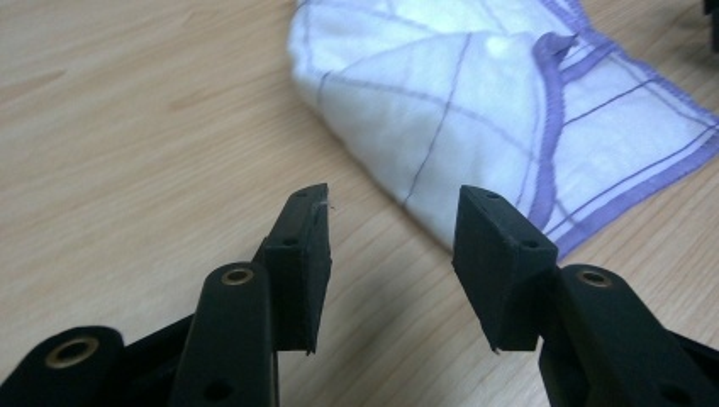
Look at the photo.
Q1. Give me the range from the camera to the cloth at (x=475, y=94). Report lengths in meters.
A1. 0.132 m

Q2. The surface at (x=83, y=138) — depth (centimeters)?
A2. 16.3 cm

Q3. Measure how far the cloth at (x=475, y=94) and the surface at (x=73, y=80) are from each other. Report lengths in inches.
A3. 7.5 in

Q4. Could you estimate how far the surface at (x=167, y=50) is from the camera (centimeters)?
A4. 19.3 cm

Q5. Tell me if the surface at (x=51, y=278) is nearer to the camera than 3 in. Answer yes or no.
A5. no

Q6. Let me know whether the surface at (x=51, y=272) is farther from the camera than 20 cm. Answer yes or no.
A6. no

